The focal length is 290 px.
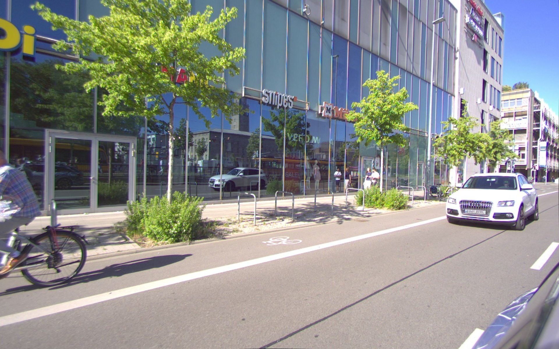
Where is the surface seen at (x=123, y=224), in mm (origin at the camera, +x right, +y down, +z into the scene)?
(-3851, 1311, 7333)

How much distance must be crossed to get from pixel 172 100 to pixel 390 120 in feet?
32.6

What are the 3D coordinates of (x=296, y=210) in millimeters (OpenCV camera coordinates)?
(791, 1433, 10826)

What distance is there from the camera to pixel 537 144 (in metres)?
66.0

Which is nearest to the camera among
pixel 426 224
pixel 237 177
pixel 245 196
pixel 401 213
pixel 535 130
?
pixel 426 224

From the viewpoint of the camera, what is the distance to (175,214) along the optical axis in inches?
251

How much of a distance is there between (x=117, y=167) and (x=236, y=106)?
4.59 metres

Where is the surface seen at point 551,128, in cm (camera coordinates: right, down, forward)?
(6819, -1004, 7146)

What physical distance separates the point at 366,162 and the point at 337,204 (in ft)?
22.8

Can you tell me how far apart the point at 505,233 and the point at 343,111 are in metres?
10.7

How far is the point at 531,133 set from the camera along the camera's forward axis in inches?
2577

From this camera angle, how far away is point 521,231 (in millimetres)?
7811

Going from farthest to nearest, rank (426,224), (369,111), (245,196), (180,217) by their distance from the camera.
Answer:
(245,196) > (369,111) > (426,224) > (180,217)

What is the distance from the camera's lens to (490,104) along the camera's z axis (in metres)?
35.8

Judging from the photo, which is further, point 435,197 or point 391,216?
point 435,197

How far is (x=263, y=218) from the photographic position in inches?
357

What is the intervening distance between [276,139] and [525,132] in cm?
7609

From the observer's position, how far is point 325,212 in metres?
10.7

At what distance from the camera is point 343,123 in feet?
56.5

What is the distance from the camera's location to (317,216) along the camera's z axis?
9.90m

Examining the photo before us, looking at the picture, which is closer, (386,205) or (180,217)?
(180,217)

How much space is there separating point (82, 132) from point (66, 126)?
41cm

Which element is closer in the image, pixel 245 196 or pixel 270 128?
pixel 245 196
